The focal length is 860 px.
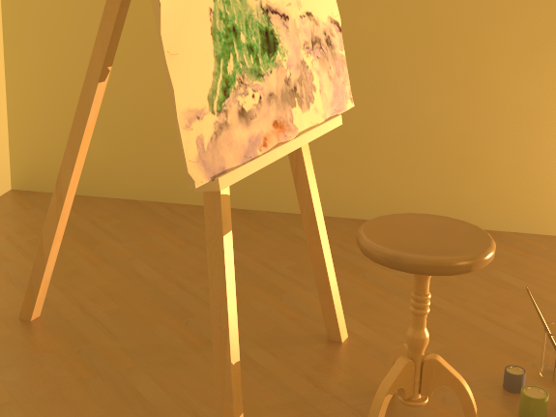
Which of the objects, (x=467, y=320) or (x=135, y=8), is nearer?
(x=467, y=320)

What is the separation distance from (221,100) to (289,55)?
426 mm

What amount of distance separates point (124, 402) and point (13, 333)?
0.59 metres

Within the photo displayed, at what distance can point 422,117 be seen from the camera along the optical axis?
3.81 m

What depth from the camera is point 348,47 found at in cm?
376

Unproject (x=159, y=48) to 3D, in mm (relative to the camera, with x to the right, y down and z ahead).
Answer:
(-549, -737, 3905)

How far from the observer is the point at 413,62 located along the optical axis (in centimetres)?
374

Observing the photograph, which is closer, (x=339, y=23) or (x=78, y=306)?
(x=339, y=23)

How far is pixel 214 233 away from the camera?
2.14 metres

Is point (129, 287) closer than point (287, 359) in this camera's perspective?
No

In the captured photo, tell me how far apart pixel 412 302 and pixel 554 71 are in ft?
5.90

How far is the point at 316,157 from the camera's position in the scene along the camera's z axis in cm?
394

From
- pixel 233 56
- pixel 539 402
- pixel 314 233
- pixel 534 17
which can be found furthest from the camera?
pixel 534 17

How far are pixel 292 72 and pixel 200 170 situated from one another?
1.97 ft

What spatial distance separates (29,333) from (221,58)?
1.28 meters

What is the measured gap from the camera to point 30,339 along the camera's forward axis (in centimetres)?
277

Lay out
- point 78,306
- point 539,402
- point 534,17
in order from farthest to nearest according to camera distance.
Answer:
point 534,17 > point 78,306 > point 539,402

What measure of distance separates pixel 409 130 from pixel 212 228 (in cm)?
189

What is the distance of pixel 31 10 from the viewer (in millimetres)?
3953

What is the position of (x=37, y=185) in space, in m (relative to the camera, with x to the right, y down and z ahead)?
(-1.20, -0.11, 4.23)

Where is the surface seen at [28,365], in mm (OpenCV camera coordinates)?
(-761, 478, 2612)

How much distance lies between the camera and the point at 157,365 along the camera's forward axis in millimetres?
2645

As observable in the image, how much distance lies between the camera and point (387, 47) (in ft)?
12.3
